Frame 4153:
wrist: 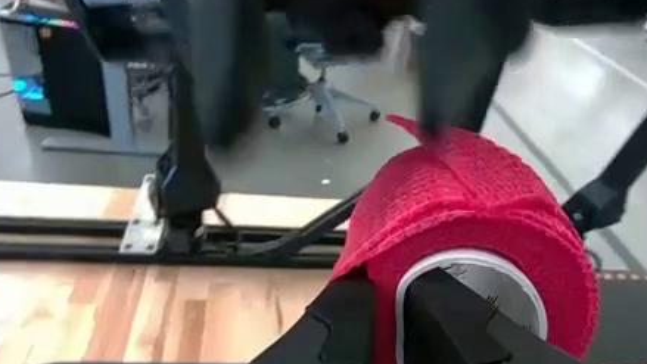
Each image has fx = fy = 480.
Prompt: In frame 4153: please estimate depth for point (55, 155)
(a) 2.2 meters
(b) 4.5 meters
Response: a

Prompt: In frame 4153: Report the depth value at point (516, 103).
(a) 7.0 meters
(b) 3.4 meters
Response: b

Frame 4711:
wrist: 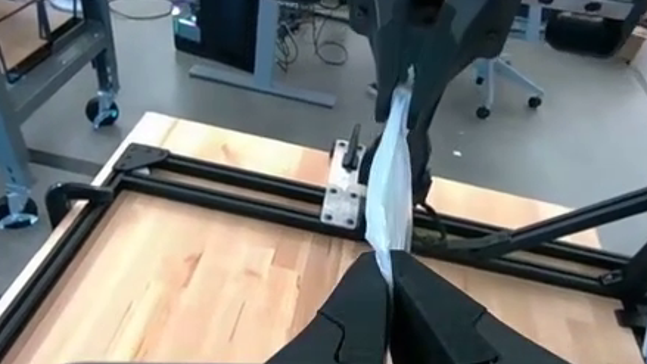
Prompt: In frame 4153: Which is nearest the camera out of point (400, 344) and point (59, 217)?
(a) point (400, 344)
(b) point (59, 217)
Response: a

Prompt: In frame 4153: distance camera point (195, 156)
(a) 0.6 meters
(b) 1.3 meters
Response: a

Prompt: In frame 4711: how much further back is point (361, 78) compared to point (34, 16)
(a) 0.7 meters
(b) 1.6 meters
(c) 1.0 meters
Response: c

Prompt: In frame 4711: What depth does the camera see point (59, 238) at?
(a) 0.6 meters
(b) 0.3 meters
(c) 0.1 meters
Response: a

